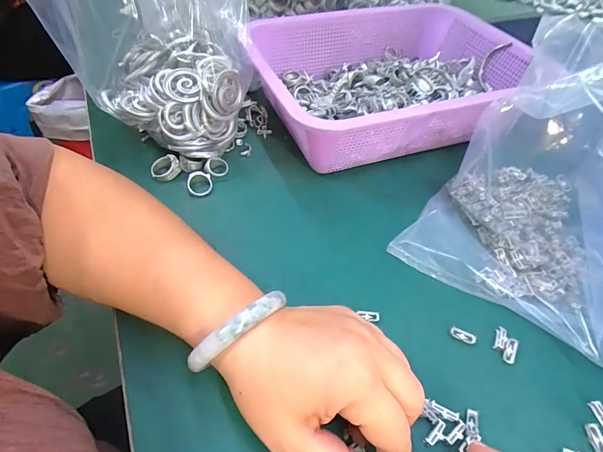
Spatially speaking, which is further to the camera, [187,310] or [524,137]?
[524,137]

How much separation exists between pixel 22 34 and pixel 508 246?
38.19 inches

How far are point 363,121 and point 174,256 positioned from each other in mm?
182

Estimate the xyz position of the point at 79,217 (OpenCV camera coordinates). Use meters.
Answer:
(-0.142, -0.006, 0.227)

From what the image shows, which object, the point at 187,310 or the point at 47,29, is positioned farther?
the point at 47,29

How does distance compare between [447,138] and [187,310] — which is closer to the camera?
[187,310]

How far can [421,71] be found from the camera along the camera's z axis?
16.87 inches

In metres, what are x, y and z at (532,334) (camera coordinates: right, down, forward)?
(0.167, 0.079, 0.281)

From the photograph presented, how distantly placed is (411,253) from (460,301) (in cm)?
5.1

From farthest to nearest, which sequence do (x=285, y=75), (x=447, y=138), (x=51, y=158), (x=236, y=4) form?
1. (x=285, y=75)
2. (x=447, y=138)
3. (x=236, y=4)
4. (x=51, y=158)

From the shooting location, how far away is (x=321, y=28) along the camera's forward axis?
0.447m

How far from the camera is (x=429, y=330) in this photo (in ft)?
0.910

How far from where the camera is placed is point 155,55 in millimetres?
380

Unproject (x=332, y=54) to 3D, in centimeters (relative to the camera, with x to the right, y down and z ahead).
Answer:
(3.9, -22.2, 47.6)

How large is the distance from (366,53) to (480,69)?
0.457 feet

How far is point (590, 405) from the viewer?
0.250 m

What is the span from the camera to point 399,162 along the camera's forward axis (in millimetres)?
399

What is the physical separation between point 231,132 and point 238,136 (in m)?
0.034

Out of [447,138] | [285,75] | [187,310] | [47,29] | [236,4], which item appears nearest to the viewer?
[187,310]

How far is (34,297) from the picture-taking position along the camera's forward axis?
0.224 metres

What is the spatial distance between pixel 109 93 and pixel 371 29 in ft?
1.076

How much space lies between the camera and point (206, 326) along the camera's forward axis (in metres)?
0.202

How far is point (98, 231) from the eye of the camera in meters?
0.225
